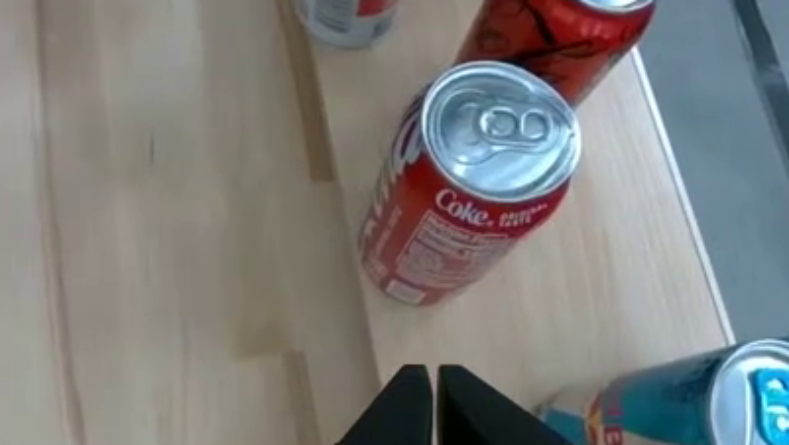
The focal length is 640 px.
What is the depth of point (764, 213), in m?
1.485
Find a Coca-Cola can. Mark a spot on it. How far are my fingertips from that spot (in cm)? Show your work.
Where the fingertips would meet: pixel (445, 396), depth ≈ 10.9 cm
Coca-Cola can: pixel (486, 144), depth ≈ 21.1 cm
Ahead = object depth − fingertip depth = 21.1 − 10.9 = 10.2 cm
Right of the fingertips ≈ 2.4 cm
Down from the fingertips ≈ -6.5 cm
Straight-line distance = √(ahead² + right² + down²) = √(10.2² + 2.4² + (-6.5)²) = 12.3 cm
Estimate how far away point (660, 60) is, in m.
1.550
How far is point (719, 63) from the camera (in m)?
1.583
